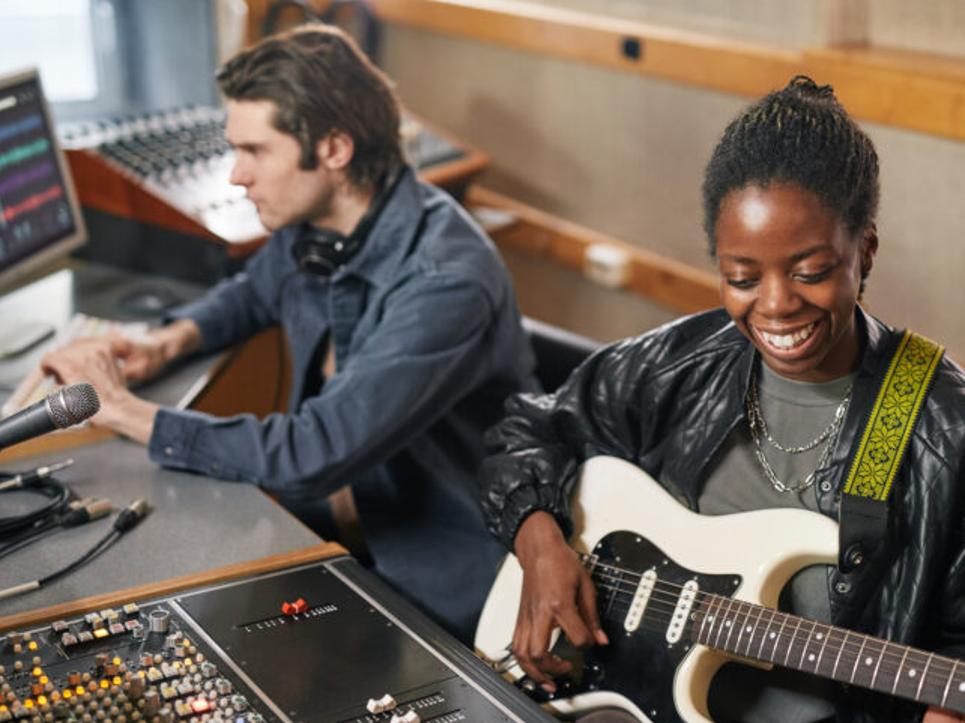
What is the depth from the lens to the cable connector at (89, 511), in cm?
169.0
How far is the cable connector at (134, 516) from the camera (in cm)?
168.9
